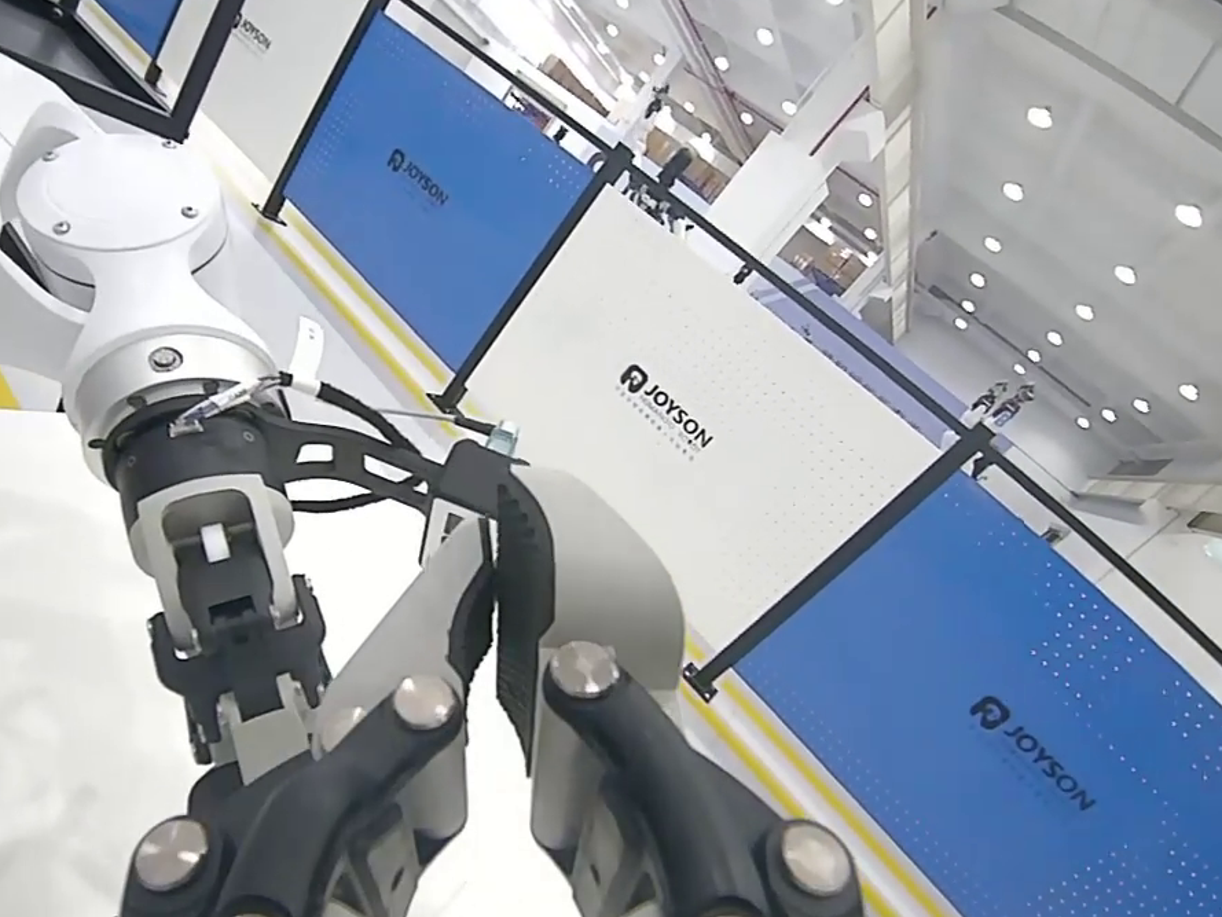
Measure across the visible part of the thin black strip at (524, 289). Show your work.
Real span ≈ 77.3 cm
Opposite edges: (440, 406), (627, 149)
Span in the image = sqrt((627 - 440)^2 + (406 - 149)^2) = 318 px
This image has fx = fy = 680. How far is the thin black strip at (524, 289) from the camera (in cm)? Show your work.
Distance = focal length * real span / span in the image = 680 * 77.3 / 318 = 165.3 cm
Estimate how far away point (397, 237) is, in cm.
189.2
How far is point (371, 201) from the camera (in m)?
1.90
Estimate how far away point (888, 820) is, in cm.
150.1
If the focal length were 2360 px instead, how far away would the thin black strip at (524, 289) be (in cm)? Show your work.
Distance = focal length * real span / span in the image = 2360 * 77.3 / 318 = 573.7 cm
